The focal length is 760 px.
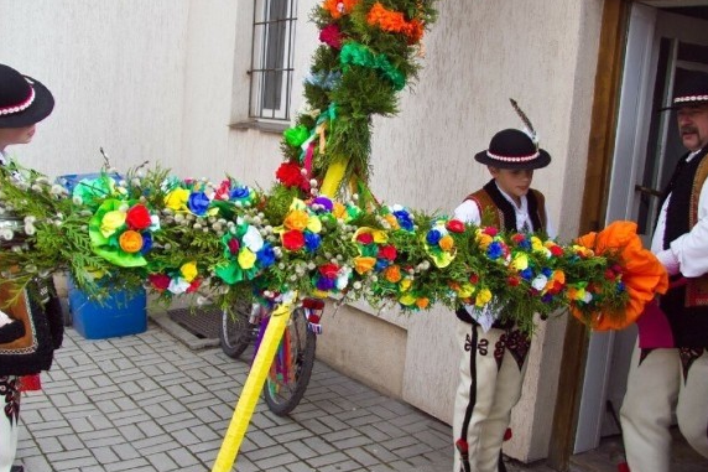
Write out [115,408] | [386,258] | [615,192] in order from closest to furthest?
[386,258]
[615,192]
[115,408]

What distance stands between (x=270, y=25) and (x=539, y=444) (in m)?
4.39

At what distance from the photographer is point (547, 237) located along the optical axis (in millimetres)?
3508

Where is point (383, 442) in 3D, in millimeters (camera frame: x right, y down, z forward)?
(178, 1262, 4614)

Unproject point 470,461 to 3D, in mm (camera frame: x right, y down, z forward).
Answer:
(592, 1140, 3821)

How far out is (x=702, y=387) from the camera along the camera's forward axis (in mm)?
3413

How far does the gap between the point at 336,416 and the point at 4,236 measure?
10.7 feet

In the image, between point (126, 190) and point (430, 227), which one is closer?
point (126, 190)

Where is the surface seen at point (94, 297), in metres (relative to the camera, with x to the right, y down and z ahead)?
(-0.80, 0.19, 2.34)

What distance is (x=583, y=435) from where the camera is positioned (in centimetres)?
438

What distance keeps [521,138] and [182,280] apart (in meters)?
1.89

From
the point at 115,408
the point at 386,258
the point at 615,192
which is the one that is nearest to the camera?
the point at 386,258

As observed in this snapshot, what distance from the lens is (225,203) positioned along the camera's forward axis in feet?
8.32

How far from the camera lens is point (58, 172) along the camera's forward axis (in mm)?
7845

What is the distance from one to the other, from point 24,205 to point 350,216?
3.58 feet

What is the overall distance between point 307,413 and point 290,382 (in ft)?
0.89

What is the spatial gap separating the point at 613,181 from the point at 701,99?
85 centimetres

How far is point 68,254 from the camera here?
2.20m

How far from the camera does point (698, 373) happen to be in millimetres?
3408

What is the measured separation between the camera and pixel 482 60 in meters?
4.51

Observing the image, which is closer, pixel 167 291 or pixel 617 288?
pixel 167 291

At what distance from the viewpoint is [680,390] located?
350 centimetres

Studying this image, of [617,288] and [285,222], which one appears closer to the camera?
[285,222]
